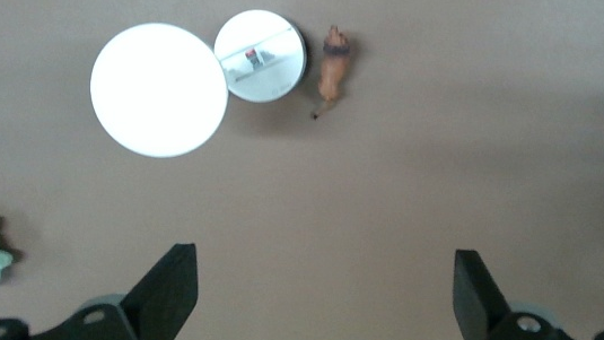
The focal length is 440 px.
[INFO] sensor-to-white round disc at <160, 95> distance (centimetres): 38.9
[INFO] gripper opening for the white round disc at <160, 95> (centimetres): 11.5
